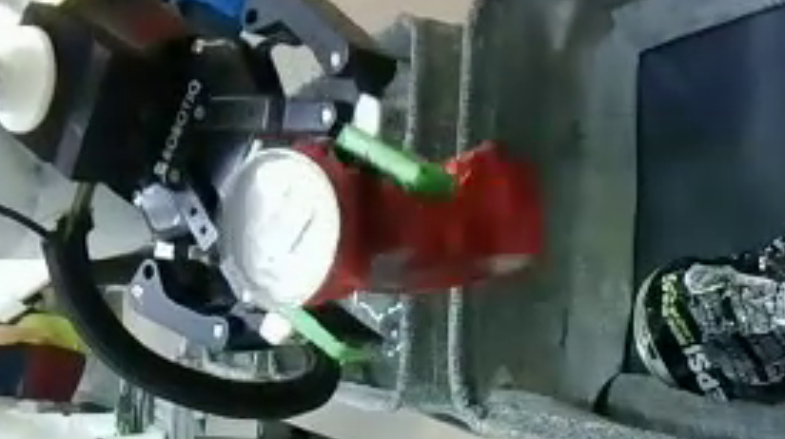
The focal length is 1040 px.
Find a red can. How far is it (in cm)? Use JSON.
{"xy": [321, 229], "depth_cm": 31.8}
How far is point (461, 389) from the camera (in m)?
0.49
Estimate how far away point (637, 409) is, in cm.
48.4
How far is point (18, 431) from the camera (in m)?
2.21
